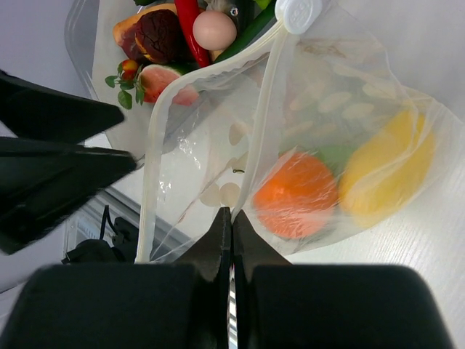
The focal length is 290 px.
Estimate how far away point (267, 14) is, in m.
0.33
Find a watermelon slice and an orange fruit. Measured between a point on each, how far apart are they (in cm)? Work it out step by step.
Watermelon slice: pixel (155, 76), depth ≈ 44.9 cm
Orange fruit: pixel (296, 200), depth ≈ 26.1 cm
Offset across the image ≈ 25.6 cm
Depth offset = 44.9 - 26.1 = 18.8 cm
Straight-line distance = √(offset across the image² + depth offset²) = √(25.6² + 18.8²) = 31.8 cm
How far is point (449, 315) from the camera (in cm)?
30.4
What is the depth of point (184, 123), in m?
0.47
